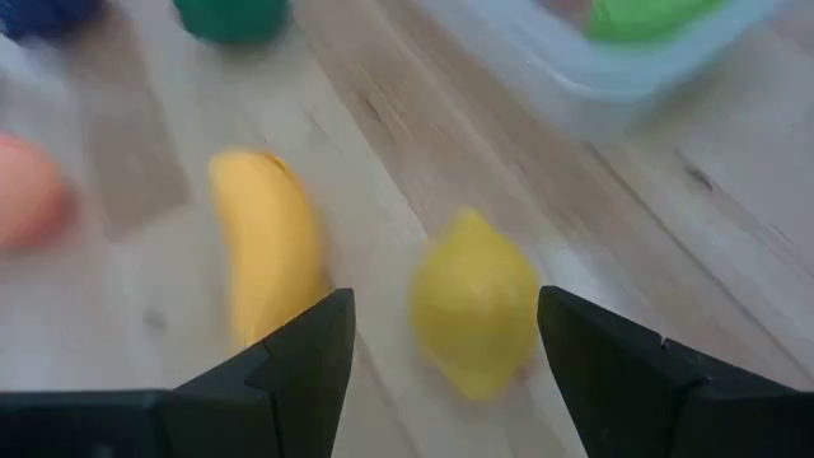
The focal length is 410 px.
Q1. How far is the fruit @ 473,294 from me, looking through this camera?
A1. 12.0 centimeters

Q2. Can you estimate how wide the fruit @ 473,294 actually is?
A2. 4.4 centimeters

